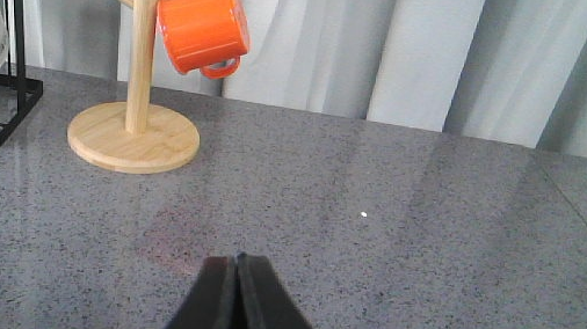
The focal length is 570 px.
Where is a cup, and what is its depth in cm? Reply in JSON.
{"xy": [203, 23], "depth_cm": 50.8}
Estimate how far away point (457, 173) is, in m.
0.64
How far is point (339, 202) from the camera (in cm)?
55.4
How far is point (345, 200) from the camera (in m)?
0.56
